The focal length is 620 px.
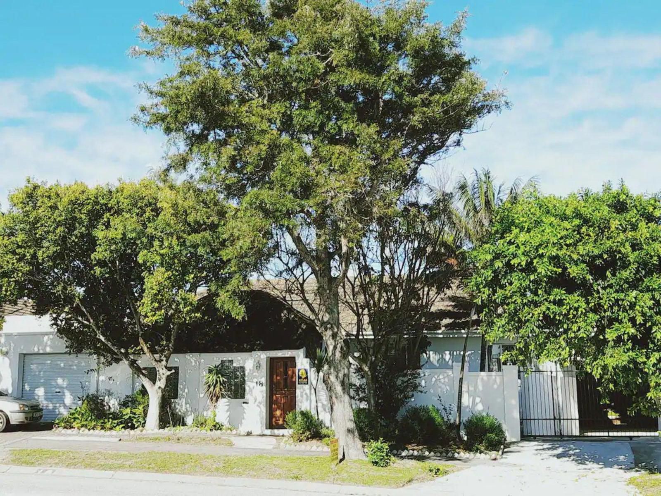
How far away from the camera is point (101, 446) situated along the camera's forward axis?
15789 mm

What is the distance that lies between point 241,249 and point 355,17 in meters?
5.40

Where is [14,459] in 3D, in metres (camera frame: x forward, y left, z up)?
(13.91, 7.09, -4.73)

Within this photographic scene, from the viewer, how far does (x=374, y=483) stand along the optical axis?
38.2ft

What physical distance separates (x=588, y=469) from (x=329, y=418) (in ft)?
24.8

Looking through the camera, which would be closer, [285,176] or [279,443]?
[285,176]

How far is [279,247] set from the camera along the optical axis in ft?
50.3

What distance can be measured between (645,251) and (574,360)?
264 centimetres

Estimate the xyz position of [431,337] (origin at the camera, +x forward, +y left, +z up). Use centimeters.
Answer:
(2066, -338, -298)

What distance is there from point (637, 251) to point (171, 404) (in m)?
14.7

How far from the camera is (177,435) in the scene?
17.5 meters

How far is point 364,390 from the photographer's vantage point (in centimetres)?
1811

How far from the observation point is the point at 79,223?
57.0ft

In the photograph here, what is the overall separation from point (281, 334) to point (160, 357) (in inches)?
157

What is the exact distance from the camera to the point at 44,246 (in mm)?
17047

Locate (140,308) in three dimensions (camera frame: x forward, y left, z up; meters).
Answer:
(17.06, 5.23, -1.67)

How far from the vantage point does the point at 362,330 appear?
59.1 feet

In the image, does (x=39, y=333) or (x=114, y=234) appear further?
(x=39, y=333)

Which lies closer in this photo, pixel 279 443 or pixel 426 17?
pixel 426 17

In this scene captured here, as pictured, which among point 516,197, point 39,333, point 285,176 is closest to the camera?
point 285,176

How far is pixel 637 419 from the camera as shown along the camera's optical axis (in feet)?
66.3

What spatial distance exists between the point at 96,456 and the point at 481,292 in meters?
9.38

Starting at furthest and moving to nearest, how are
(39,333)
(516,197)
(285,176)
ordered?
1. (39,333)
2. (516,197)
3. (285,176)
